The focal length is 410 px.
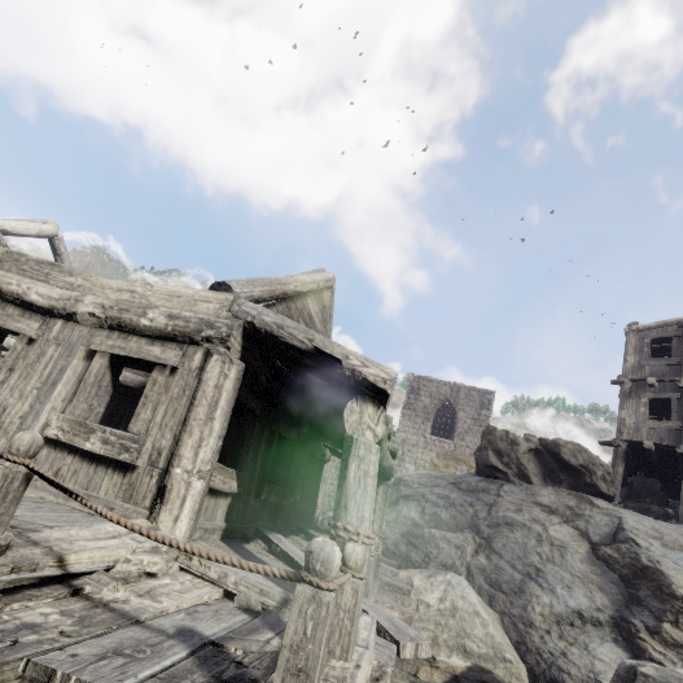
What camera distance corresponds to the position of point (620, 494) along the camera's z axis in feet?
57.1

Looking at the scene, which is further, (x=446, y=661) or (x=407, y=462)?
(x=407, y=462)

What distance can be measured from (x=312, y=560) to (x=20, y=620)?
5.81 ft

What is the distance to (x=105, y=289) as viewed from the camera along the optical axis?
6004 mm

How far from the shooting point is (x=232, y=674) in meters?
2.38

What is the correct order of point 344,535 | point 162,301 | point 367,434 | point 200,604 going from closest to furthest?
point 200,604 → point 344,535 → point 367,434 → point 162,301

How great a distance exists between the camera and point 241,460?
644 centimetres

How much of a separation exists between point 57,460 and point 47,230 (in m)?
10.5

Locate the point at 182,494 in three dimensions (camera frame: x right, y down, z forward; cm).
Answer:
(-175, 167, 447)

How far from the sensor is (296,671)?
1912 mm

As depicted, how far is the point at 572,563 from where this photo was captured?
11635 mm

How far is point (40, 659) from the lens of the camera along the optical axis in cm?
199

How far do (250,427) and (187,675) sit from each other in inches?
178

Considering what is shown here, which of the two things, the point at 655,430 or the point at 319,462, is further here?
the point at 655,430

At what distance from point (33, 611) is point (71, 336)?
4.18 m

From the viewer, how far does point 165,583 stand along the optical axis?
371 centimetres

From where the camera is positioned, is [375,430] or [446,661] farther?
[446,661]

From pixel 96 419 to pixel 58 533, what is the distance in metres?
2.32

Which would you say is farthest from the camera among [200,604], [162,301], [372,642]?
[162,301]

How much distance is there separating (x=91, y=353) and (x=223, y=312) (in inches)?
75.7

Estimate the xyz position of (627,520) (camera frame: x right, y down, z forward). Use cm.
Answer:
(783, 491, 1189)

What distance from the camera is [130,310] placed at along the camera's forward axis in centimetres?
566

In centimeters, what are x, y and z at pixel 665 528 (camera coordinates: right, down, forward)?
(904, 523, 1219)
